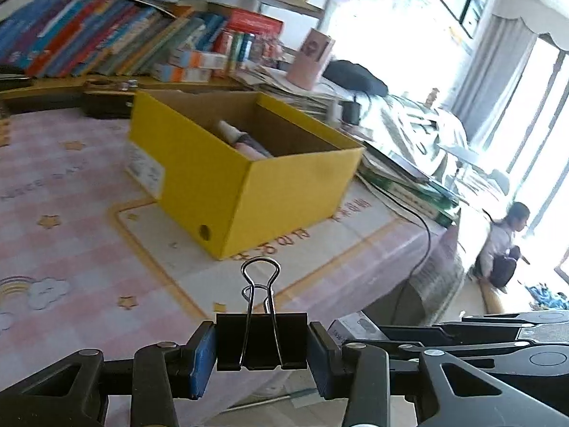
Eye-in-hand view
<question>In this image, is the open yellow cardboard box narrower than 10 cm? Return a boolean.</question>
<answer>false</answer>
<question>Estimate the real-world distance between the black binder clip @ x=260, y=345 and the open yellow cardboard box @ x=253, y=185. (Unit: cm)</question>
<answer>23.0</answer>
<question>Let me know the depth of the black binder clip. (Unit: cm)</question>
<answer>12.7</answer>
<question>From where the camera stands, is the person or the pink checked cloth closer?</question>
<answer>pink checked cloth</answer>
